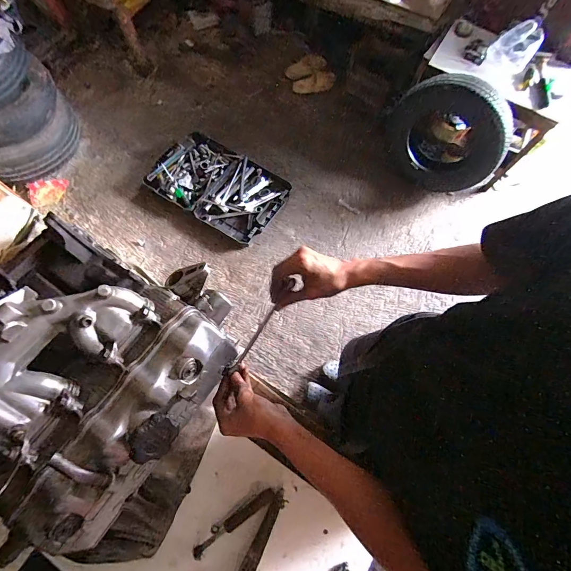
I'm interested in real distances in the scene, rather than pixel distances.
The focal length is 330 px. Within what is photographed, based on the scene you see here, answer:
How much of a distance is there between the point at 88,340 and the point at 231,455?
394mm

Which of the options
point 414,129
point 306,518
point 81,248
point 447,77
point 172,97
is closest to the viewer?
point 81,248

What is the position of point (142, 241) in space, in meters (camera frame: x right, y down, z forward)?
(-0.656, -0.201, 1.506)

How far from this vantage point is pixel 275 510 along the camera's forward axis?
0.63 m

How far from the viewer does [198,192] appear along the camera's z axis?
1.57 m

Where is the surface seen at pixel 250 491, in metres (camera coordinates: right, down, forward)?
(-0.068, 0.401, 0.638)

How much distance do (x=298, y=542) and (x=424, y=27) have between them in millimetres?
2039

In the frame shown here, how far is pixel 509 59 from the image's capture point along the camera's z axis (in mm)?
1259

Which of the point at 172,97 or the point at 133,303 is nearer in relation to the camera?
the point at 133,303

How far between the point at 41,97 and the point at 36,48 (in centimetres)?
25.5

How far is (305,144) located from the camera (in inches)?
71.24

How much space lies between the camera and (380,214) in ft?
5.42

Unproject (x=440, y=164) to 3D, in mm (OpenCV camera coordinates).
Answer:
(759, -593, 1606)

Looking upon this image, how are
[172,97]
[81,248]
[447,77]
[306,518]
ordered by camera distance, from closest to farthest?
1. [81,248]
2. [306,518]
3. [447,77]
4. [172,97]

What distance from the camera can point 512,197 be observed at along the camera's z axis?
66.51 inches

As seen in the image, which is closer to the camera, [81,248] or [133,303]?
[133,303]

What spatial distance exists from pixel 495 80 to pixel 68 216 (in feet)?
6.24

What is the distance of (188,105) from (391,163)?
44.51 inches

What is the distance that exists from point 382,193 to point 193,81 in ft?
3.92

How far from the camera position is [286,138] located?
1826 millimetres

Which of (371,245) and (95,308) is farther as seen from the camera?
(371,245)

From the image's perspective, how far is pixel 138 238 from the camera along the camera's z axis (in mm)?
1503

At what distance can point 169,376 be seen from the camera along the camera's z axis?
1.439 feet
